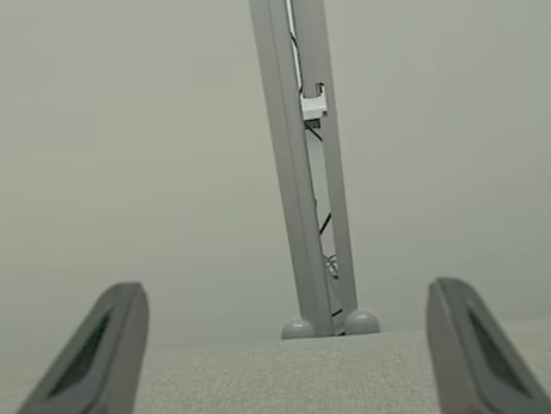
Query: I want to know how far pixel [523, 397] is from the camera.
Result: Roughly 8.3cm.
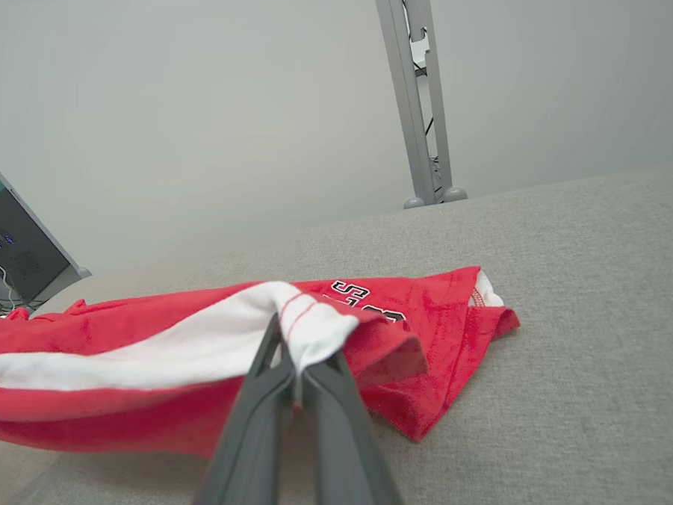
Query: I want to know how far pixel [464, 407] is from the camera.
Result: Roughly 20.4cm.
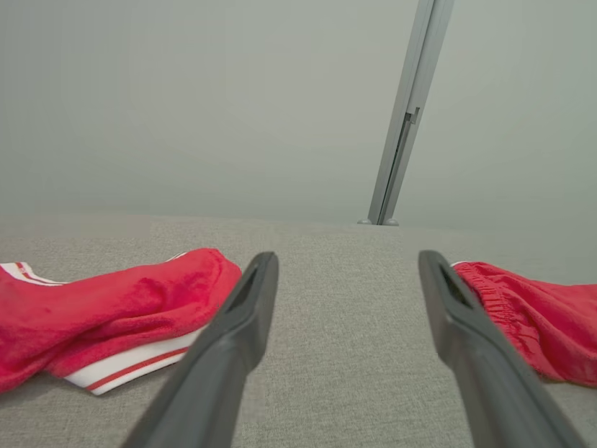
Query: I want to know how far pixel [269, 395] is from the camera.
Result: Roughly 22.4cm.
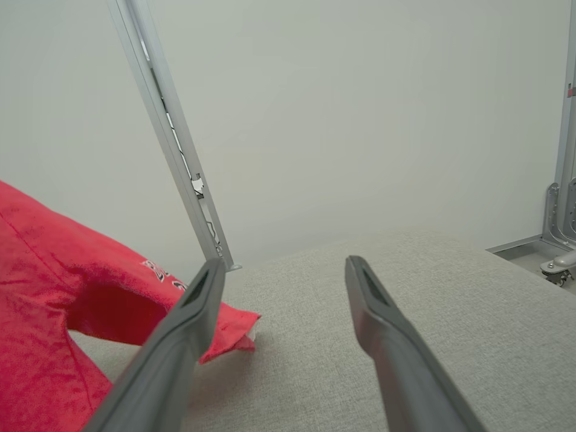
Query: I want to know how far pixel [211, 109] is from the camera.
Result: Roughly 69.9cm.
